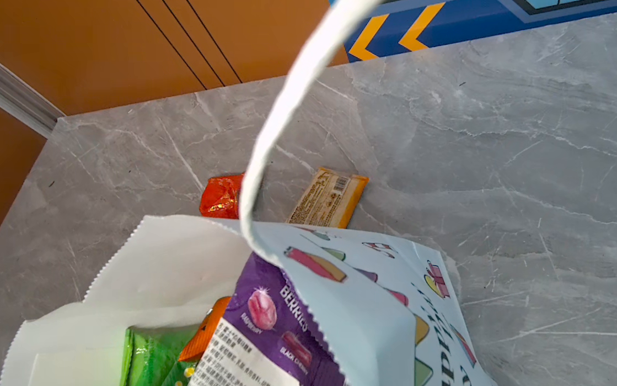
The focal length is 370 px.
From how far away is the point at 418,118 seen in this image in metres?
0.497

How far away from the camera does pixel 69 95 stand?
806 mm

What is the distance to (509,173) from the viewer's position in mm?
405

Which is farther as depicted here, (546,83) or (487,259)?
(546,83)

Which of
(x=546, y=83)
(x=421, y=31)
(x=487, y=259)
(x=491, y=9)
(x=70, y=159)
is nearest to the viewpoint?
(x=487, y=259)

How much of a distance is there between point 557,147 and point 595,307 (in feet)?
0.590

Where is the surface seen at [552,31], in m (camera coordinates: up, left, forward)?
(0.216, -0.348, 0.479)

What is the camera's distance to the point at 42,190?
73.2cm

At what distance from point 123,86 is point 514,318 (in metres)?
0.742

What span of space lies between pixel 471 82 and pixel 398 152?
14.3 cm

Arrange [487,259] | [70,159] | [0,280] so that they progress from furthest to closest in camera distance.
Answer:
1. [70,159]
2. [0,280]
3. [487,259]

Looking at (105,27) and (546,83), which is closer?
(546,83)

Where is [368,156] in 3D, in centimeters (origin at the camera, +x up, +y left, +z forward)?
(4.6, -8.5, 49.9)

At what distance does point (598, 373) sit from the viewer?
0.923 feet

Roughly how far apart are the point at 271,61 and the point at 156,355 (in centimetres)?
52.5

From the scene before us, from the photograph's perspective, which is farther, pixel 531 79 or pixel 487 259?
pixel 531 79

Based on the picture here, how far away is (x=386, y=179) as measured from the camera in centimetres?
46.9

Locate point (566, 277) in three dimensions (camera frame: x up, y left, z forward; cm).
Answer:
(-7.9, -25.7, 32.7)

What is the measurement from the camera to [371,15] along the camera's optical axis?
55.6 cm

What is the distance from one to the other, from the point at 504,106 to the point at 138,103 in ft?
2.096

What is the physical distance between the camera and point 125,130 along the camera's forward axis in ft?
2.408

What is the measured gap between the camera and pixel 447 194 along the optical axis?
1.391ft

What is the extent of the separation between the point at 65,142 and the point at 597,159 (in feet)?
2.837
